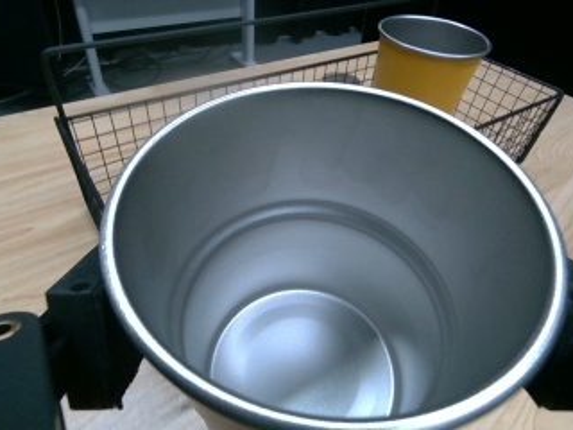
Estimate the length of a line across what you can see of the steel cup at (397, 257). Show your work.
Real size ~ 6.8 cm
Endpoints: (101, 257), (564, 257)
Apparent size = 564 - 101 = 463 px
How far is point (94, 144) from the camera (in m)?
0.362
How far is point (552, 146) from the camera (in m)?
0.413
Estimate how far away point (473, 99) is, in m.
0.480
